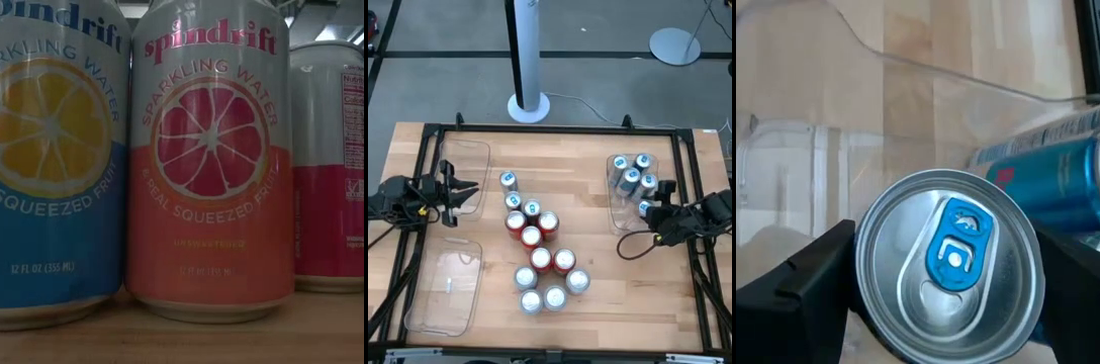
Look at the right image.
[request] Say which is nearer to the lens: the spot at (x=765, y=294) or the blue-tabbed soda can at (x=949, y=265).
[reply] Should be the spot at (x=765, y=294).
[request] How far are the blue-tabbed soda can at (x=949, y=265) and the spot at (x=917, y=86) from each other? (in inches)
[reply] The distance is about 8.4 inches.
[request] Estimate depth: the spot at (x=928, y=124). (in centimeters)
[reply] It's 27.4 centimeters away.
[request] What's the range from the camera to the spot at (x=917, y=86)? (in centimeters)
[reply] Roughly 27.5 centimeters from the viewpoint.
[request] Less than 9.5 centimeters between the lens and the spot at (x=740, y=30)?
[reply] no
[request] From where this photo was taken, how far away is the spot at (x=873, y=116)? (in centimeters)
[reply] Close to 24.7 centimeters.
